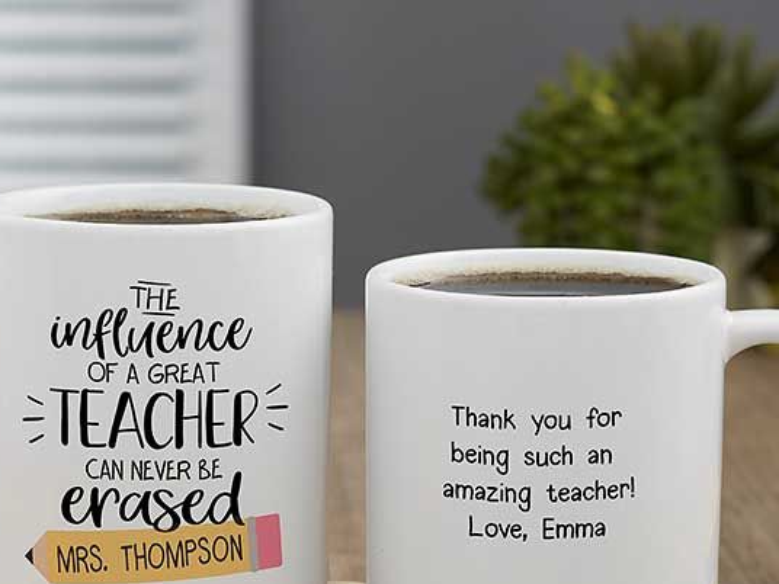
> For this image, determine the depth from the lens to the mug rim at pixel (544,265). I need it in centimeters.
About 60.8 cm
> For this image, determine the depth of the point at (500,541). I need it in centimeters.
About 57.4 cm
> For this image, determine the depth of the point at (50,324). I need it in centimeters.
About 58.5 cm
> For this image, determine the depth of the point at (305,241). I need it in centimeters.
About 59.4 cm
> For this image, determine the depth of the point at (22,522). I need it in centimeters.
About 59.8 cm
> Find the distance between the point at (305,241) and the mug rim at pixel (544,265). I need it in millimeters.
About 57 mm
